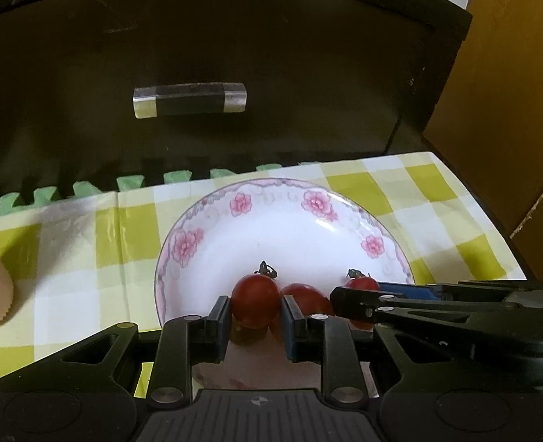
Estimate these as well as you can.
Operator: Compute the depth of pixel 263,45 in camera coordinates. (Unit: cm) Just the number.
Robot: 21.4
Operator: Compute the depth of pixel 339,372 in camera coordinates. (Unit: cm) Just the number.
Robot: 7.0
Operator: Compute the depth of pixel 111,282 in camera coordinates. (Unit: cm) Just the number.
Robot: 20.0
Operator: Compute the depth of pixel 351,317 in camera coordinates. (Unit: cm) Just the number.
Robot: 16.7
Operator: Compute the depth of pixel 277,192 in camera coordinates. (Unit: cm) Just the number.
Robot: 25.0
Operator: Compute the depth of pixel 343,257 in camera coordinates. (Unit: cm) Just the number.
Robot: 24.1
